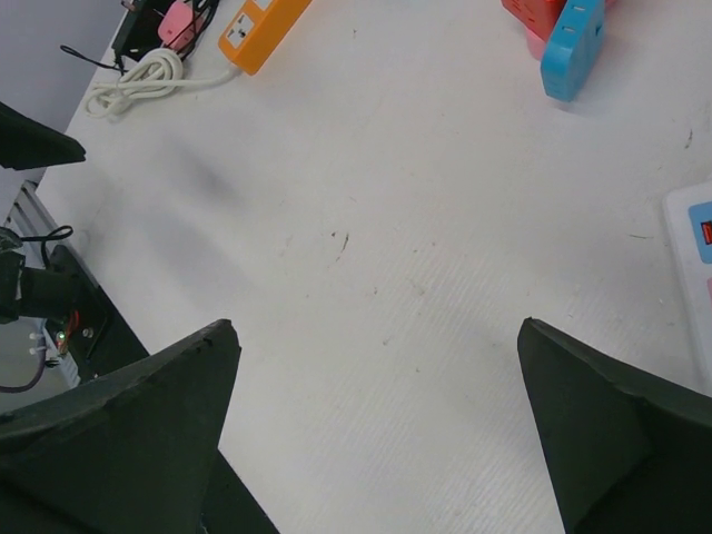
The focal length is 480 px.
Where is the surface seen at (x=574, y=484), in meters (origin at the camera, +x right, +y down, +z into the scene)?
(0.049, 0.049, 0.105)

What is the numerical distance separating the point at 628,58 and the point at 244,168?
371 millimetres

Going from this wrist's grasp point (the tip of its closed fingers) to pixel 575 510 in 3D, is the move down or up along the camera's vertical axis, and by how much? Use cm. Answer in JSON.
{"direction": "down", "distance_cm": 3.5}

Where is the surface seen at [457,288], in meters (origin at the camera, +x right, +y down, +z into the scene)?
(0.076, 0.016, 0.355)

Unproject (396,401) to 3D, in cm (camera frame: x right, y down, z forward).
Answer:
(3.1, 10.3, 36.5)

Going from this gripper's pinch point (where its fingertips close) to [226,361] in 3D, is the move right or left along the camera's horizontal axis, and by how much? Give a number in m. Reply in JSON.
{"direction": "left", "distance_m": 0.045}

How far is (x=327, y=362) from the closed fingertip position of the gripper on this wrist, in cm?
27.0

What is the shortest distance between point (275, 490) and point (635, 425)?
1.287 feet

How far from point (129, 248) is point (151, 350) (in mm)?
147

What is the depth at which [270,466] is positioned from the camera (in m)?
0.42

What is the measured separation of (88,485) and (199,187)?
52.2 centimetres

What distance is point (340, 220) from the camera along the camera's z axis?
43.3 cm

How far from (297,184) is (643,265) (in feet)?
1.02

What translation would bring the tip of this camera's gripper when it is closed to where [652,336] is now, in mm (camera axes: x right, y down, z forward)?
(171, 23, 129)

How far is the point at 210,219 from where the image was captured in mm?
539

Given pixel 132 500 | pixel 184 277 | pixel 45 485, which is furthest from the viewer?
pixel 184 277

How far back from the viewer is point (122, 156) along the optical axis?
0.68 m

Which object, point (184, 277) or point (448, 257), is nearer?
point (448, 257)

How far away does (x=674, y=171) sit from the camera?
0.29m

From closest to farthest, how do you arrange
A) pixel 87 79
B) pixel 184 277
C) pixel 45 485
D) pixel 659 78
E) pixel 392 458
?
pixel 45 485 < pixel 659 78 < pixel 392 458 < pixel 184 277 < pixel 87 79

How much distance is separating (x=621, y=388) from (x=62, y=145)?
404 mm

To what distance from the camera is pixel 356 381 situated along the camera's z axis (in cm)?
39.0

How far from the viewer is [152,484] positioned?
96 millimetres

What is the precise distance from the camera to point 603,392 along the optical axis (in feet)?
0.29

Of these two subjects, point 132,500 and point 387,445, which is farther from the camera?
point 387,445

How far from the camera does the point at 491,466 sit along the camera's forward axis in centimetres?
31.5

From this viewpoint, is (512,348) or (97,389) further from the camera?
(512,348)
